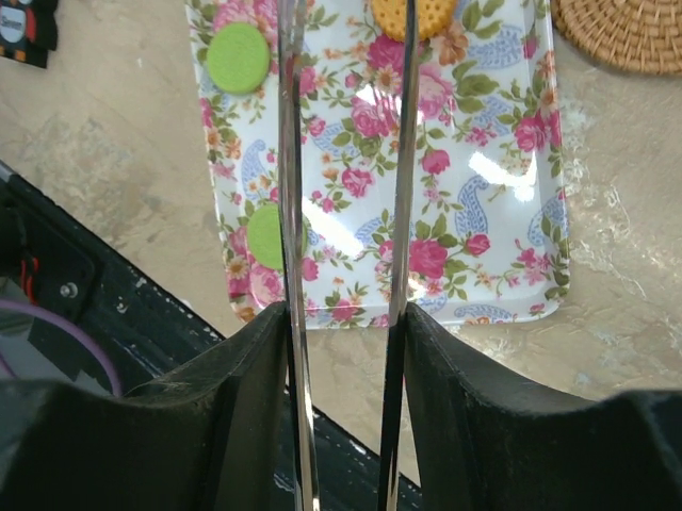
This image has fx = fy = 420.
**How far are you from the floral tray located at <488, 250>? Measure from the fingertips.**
Estimated at 4.9 in.

